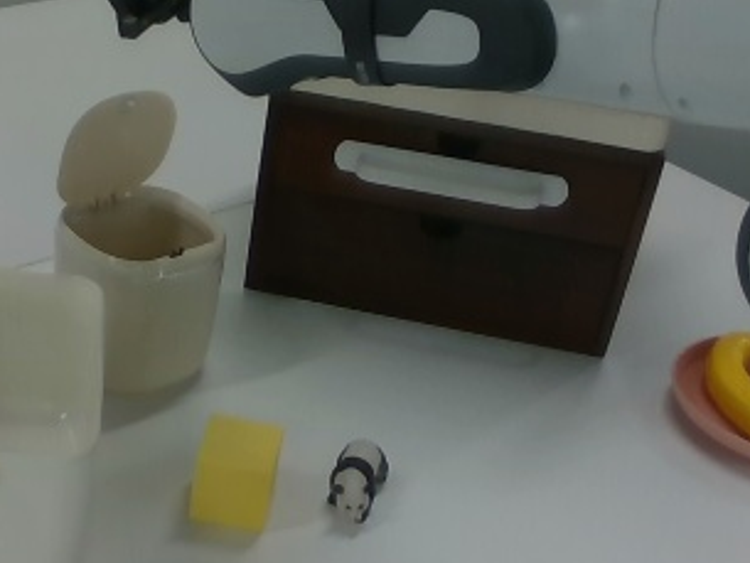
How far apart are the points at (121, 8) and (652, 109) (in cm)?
48.9
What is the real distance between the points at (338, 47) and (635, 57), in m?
0.171
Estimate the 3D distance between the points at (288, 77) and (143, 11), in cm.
29.4
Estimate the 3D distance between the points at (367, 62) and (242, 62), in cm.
9.2
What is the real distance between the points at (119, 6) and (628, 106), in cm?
47.2
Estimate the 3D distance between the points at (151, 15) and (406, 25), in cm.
39.6
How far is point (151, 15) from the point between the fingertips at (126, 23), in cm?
4.8
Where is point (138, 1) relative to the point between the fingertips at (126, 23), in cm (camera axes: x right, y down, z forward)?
1.1, -0.5, -5.3
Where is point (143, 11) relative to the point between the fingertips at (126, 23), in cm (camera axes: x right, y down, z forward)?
1.5, 0.3, -5.5
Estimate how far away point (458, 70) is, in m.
0.794
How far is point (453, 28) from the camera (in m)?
0.784
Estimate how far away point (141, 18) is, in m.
1.163
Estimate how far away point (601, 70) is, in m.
0.760
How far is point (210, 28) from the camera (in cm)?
89.6
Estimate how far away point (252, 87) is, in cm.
91.1
